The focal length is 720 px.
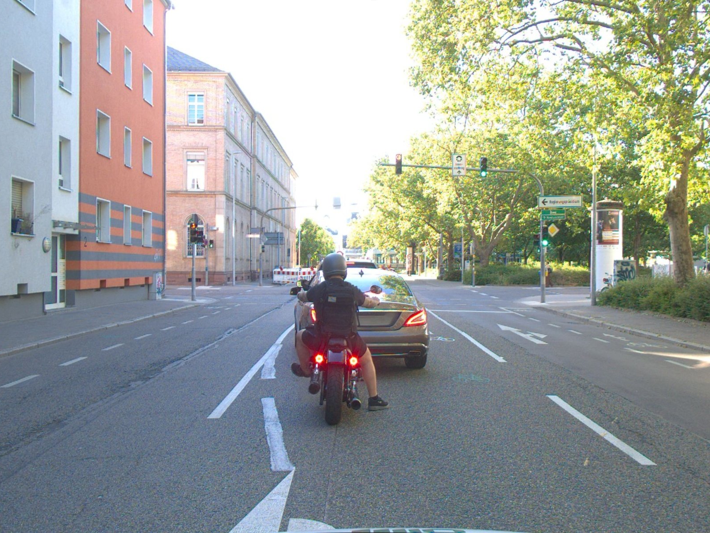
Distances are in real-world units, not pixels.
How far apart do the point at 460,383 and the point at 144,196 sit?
21.8m

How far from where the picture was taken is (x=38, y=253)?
62.5 ft

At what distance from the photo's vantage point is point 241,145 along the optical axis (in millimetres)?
54798

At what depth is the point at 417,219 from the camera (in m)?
72.4

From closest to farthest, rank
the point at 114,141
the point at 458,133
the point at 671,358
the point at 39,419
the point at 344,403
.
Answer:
the point at 344,403, the point at 39,419, the point at 671,358, the point at 114,141, the point at 458,133

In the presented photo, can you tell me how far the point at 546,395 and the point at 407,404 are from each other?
1814 millimetres

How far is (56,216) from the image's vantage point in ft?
66.7

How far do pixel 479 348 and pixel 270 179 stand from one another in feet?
196

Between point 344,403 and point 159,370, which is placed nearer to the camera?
point 344,403

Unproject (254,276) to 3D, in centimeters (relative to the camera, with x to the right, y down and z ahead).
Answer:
(-847, 85, 6064)

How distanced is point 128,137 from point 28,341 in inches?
556

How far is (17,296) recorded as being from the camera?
60.7 feet

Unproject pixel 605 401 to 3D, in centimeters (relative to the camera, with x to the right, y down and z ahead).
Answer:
(286, 147, 813)

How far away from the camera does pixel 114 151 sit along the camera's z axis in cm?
2496

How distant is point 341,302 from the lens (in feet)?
23.1

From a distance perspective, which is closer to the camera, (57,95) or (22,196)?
(22,196)

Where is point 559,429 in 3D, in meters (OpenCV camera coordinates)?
(1.94, 1.47, 6.76)

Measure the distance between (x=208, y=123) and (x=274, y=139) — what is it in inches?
945

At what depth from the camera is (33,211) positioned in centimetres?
1890

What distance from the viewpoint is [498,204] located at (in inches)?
2254

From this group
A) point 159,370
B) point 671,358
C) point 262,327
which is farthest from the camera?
point 262,327

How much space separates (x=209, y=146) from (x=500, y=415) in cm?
4350

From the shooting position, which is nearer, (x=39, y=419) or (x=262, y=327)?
(x=39, y=419)
